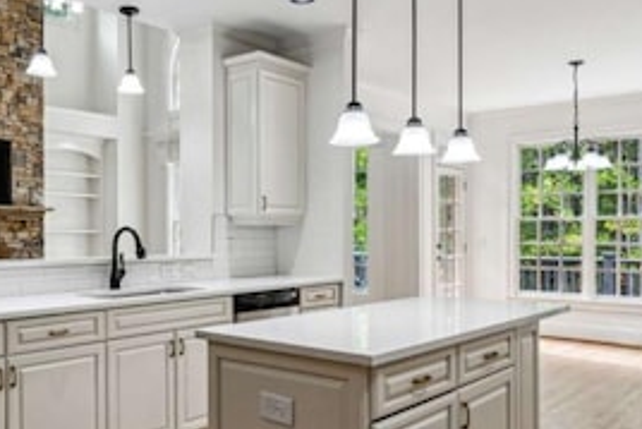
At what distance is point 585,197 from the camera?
8.09m

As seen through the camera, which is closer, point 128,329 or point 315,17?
point 128,329

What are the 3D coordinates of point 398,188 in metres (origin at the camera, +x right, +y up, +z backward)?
(0.81, 0.27, -7.90)

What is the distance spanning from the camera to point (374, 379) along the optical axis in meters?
1.89

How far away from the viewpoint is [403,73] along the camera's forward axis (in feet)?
22.4

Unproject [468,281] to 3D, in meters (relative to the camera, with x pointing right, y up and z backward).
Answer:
(1.73, -0.83, -8.69)

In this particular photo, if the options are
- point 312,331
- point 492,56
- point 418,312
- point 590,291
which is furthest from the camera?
point 590,291

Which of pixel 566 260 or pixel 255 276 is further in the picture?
pixel 566 260

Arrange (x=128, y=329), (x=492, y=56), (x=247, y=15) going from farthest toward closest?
(x=492, y=56)
(x=247, y=15)
(x=128, y=329)

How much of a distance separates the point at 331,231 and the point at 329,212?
14 centimetres

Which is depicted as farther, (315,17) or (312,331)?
(315,17)

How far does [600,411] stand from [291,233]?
2.41 m

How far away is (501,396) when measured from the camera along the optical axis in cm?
262

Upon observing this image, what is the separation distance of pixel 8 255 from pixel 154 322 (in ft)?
10.6

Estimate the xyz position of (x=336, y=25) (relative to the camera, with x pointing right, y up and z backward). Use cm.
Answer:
(8, 130, -495)

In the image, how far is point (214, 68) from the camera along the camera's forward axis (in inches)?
187

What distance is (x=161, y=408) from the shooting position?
347 cm

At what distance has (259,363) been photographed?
208cm

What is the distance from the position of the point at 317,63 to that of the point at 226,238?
144 centimetres

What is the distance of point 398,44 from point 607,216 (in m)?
3.62

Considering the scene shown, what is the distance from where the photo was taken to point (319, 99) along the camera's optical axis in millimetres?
5049

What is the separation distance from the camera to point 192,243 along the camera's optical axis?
4.72 metres

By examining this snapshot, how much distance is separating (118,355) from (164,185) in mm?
3582
